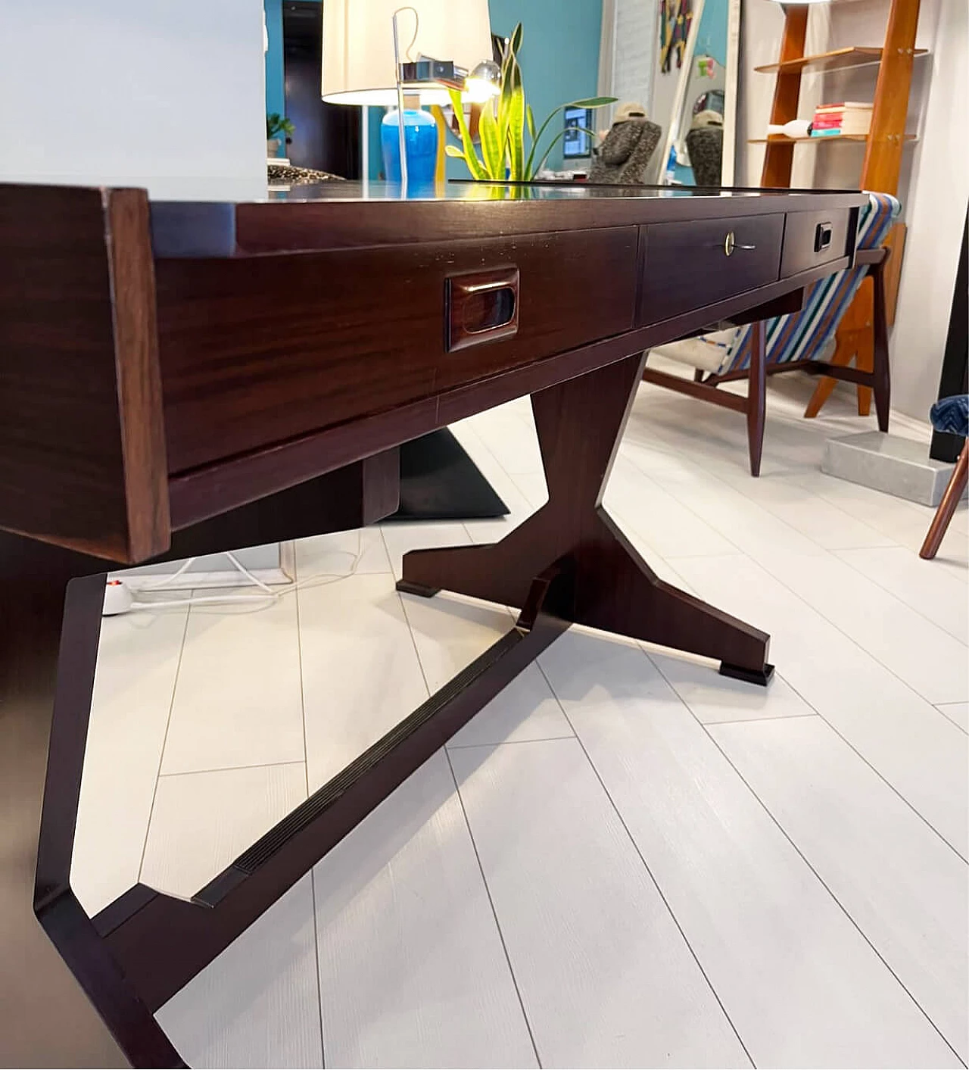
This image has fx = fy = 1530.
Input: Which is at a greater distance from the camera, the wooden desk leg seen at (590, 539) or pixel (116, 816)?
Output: wooden desk leg seen at (590, 539)
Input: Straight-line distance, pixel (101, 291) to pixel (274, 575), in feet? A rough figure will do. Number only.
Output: 6
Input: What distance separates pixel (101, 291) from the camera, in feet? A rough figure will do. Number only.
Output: 5
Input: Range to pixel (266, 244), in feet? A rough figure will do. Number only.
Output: 5
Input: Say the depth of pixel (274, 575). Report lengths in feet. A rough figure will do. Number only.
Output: 11
